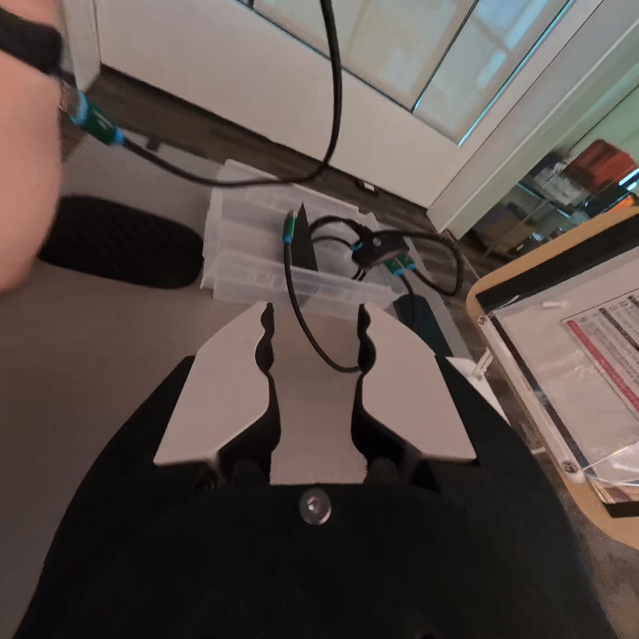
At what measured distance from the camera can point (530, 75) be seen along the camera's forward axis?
8.044 feet

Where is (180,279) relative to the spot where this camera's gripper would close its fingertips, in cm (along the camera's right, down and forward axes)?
(-18.6, -4.6, 21.6)

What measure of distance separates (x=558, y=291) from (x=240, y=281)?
42.0 cm

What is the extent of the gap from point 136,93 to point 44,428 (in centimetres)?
276.0

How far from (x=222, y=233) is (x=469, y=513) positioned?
495 mm

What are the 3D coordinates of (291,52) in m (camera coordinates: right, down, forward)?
(-0.217, -2.057, 2.068)

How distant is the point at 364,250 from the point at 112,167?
0.434 meters

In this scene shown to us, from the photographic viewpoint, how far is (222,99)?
2214mm

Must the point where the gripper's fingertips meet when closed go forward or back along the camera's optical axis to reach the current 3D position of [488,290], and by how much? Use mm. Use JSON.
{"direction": "forward", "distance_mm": 269}

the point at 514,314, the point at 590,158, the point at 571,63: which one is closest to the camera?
the point at 514,314

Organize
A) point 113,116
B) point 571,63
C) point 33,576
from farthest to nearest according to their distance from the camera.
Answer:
1. point 571,63
2. point 113,116
3. point 33,576

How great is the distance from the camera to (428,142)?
2.793 m

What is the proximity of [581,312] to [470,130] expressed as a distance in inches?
132.82

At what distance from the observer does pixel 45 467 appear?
0.215 meters

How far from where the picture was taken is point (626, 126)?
10.105 feet

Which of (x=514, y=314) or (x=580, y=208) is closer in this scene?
(x=514, y=314)

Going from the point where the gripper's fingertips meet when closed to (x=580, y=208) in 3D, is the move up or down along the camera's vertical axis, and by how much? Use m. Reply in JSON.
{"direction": "up", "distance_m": 1.252}

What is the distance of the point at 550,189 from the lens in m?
2.744

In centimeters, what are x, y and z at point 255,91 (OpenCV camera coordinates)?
(-53.0, -188.1, 220.7)

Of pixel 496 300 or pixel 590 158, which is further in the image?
pixel 590 158

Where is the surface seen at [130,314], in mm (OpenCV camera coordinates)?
(-222, -6, 314)

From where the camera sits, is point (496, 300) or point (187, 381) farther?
point (496, 300)

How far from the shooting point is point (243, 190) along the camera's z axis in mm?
452

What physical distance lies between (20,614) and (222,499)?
0.264 m

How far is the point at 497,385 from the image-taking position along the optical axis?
181.3cm

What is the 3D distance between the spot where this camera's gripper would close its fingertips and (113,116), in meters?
2.422

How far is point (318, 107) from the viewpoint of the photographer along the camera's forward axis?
238.1 centimetres
